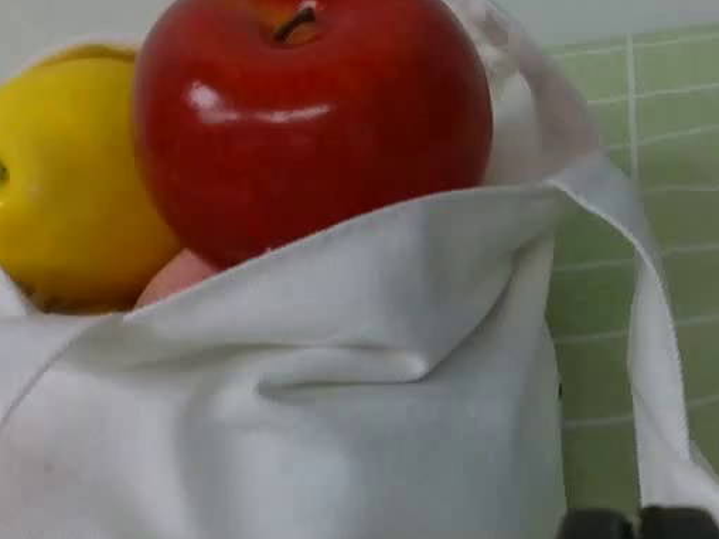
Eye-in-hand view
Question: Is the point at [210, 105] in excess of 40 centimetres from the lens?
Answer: No

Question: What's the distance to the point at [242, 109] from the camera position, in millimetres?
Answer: ~275 millimetres

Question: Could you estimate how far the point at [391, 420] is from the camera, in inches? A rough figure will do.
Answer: ~11 inches

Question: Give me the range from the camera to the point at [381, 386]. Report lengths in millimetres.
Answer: ~280 millimetres

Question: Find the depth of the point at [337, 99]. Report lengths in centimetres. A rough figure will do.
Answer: ~27 centimetres

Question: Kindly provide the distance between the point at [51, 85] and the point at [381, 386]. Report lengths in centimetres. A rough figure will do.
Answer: ~12 centimetres

